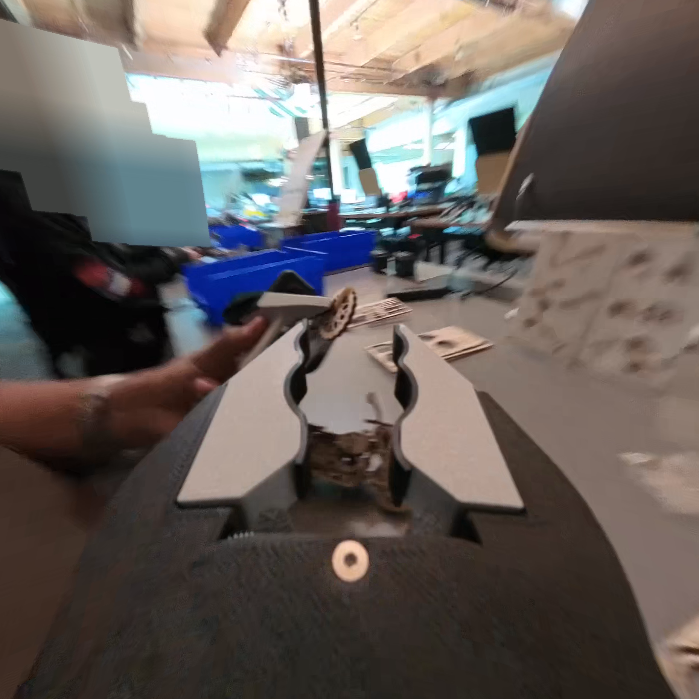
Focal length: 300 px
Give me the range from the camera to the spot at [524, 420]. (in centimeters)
~30.7 cm
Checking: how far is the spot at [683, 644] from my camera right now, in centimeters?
~14.9 cm
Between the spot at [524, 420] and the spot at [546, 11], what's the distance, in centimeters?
~682.4 cm
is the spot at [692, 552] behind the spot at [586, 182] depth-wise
no
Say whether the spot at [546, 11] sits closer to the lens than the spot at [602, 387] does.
no
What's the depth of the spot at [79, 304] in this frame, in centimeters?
~93.7 cm
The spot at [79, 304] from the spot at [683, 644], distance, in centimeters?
~129.6 cm
